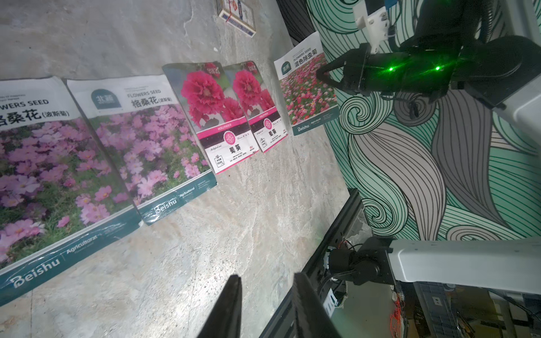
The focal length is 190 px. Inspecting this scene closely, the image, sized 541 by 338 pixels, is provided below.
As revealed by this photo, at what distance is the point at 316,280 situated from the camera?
408 millimetres

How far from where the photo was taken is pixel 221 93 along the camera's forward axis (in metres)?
0.349

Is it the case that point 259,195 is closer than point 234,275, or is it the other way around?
point 234,275

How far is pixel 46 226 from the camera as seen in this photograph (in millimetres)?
176

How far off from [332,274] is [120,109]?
1.562 ft

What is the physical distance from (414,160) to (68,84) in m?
0.736

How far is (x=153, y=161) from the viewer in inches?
9.80

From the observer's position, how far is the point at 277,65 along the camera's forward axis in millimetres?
469

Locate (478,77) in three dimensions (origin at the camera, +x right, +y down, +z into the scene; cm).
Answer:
(27.0, -11.4, 24.1)

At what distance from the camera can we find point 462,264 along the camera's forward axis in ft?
0.931

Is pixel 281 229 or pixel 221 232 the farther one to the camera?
pixel 281 229

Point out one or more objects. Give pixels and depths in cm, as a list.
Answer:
- red-pink packet (307, 91): 43.0 cm

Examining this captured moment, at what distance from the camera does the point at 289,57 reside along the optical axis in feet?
1.475

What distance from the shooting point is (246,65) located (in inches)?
16.09

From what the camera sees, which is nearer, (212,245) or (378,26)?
(212,245)

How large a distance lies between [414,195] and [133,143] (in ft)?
2.335

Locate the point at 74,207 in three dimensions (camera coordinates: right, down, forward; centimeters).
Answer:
(-19.4, 3.3, 19.0)

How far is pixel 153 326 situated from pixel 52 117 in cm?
23.7
